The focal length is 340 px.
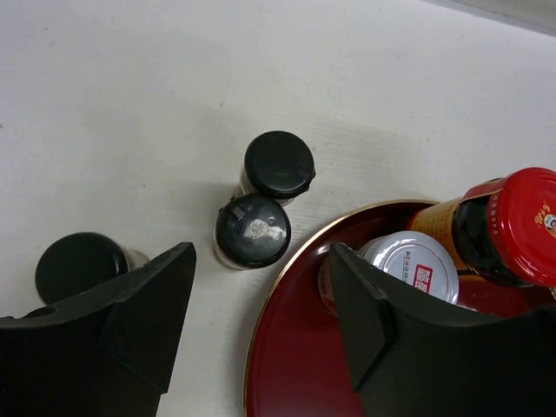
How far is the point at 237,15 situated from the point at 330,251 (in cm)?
27.7

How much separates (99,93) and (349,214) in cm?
23.2

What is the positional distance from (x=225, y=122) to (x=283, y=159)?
0.13 meters

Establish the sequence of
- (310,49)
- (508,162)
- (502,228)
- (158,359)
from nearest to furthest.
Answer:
(158,359)
(502,228)
(310,49)
(508,162)

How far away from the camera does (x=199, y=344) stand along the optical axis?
0.26 m

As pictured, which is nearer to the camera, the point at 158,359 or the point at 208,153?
the point at 158,359

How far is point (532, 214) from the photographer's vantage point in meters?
0.18

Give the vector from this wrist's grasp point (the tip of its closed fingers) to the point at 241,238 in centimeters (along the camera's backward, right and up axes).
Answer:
(-2.9, -1.1, 0.3)

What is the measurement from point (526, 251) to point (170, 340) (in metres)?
0.18

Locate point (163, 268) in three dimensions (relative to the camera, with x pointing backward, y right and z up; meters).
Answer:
(-0.111, -0.035, -0.018)

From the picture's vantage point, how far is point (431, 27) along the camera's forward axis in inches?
14.61

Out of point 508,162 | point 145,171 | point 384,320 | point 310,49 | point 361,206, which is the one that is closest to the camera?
point 384,320

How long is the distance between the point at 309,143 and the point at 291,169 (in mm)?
129

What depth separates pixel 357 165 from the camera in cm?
31.9

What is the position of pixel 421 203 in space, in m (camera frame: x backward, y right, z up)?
(-0.294, 0.131, 0.008)

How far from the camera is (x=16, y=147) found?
261 mm

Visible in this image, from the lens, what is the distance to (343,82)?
334 mm

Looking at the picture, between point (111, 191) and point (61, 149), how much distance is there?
5.2 centimetres

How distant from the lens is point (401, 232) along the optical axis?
8.13 inches

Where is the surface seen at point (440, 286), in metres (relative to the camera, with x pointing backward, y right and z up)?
(-0.204, 0.103, -0.044)

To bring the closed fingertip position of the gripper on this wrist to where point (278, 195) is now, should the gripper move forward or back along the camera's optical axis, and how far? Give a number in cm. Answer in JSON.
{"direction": "forward", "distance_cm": 4.1}

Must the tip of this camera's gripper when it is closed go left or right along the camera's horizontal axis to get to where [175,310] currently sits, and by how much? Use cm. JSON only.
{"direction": "left", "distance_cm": 3.0}

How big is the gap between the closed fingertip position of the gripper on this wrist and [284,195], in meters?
0.05

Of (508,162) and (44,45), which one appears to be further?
(508,162)

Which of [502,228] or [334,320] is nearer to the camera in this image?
[502,228]

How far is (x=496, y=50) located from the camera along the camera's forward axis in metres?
0.39

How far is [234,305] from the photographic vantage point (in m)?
0.27
